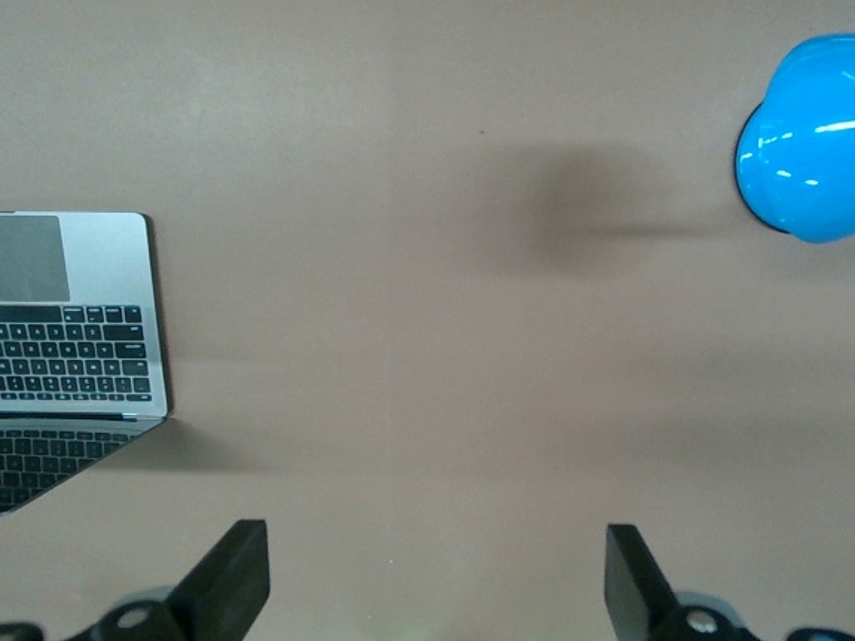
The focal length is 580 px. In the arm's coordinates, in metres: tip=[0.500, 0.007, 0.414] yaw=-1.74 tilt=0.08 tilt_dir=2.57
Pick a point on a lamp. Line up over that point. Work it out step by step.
Lamp: pixel (854, 140)
Spot straight below the gripper: (477, 307)
Error right in the image ≈ 0.207 m
Error up in the image ≈ 0.127 m
Image right, in the arm's axes = (cos(yaw), sin(yaw)) = (cos(-1.74), sin(-1.74)) = (-0.168, -0.986)
Image up, in the arm's axes = (-sin(yaw), cos(yaw)) = (0.986, -0.168)
Move = error right × image right + error up × image up = 0.207 × (-0.168, -0.986) + 0.127 × (0.986, -0.168) = (0.090, -0.225) m
Goal = tip + move = (0.500, 0.007) + (0.090, -0.225) = (0.590, -0.218) m
Length of the move = √(0.090² + (-0.225)²) = 0.242 m
Already lined up (within 0.02 m)? 0.242 ≥ 0.02, so no
